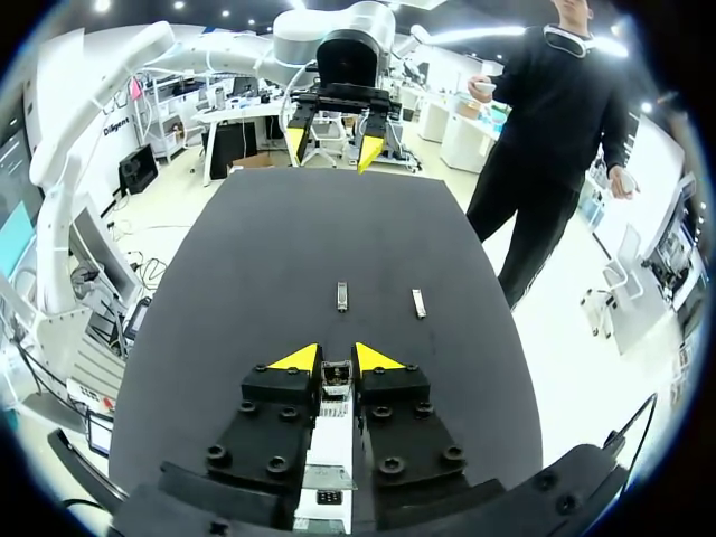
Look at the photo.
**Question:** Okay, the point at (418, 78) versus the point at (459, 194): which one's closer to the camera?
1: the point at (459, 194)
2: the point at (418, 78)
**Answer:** 2: the point at (418, 78)

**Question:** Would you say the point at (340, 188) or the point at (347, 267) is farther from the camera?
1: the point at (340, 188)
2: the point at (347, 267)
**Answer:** 1: the point at (340, 188)

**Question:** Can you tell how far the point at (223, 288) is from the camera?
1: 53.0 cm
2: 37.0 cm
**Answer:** 2: 37.0 cm

